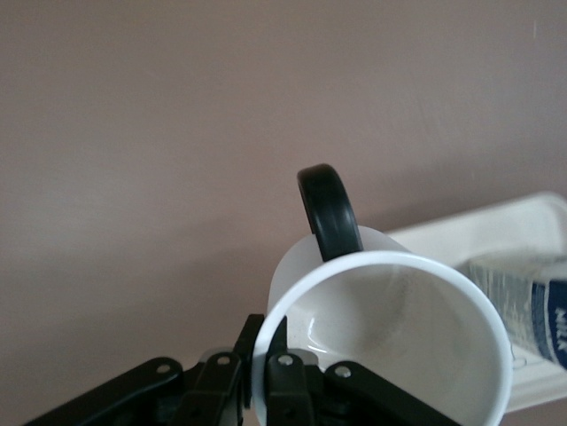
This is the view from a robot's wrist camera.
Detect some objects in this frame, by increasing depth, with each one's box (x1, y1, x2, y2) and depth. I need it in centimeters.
milk carton: [464, 252, 567, 368]; 28.0 cm
white tray: [390, 193, 567, 412]; 36.8 cm

